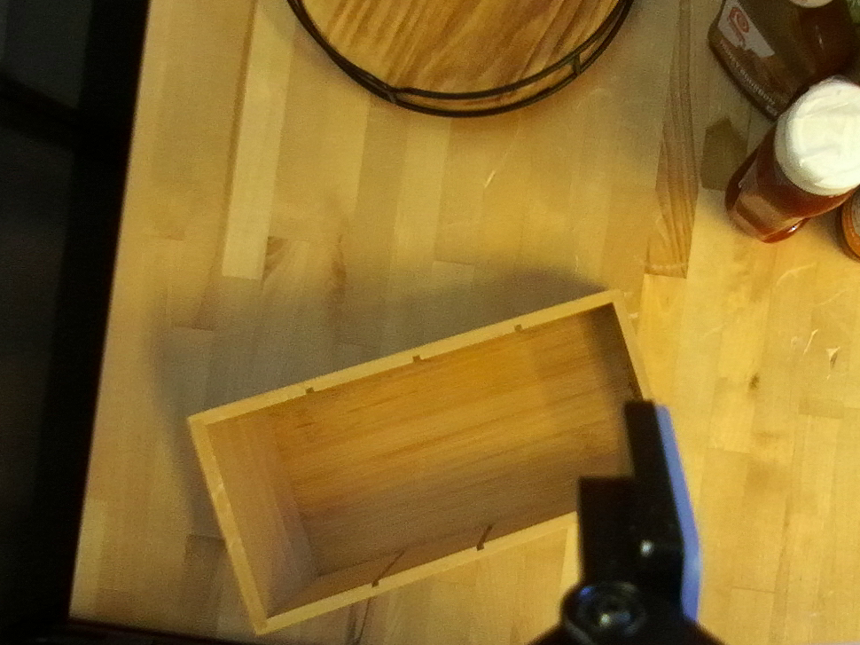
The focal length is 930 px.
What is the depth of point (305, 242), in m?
0.625
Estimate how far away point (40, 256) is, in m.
0.785
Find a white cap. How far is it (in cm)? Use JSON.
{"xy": [832, 125], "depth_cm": 46.5}
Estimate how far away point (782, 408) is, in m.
0.613
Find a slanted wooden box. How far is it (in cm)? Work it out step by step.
Position in the image: (389, 468)
Edges: (221, 526), (644, 393)
Size in the image = √((644 − 221)² + (526 − 393)²) = 443 px
True size ≈ 26.6 cm
Distance from the camera = focal length × true size / size in the image = 930 × 26.6 / 443 = 55.8 cm
